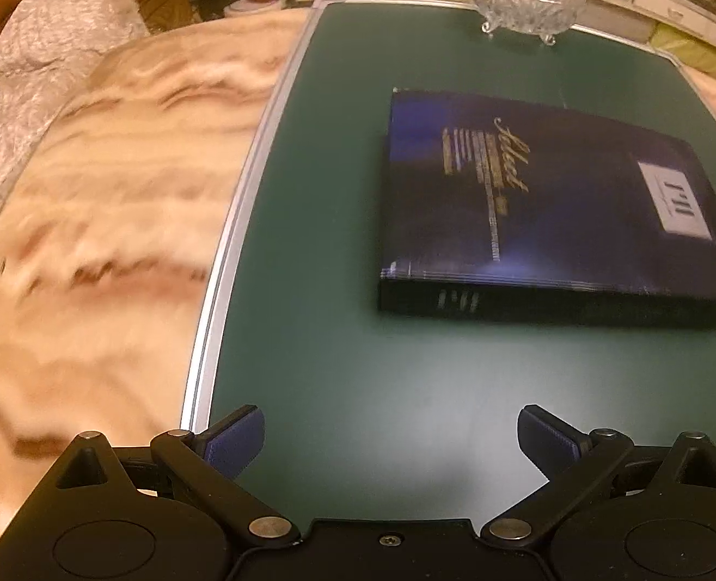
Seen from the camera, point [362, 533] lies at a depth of 5.9 cm.
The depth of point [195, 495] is 7.1 cm.
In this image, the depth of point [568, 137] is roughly 25.0 cm.
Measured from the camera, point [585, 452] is 8.1 cm away.
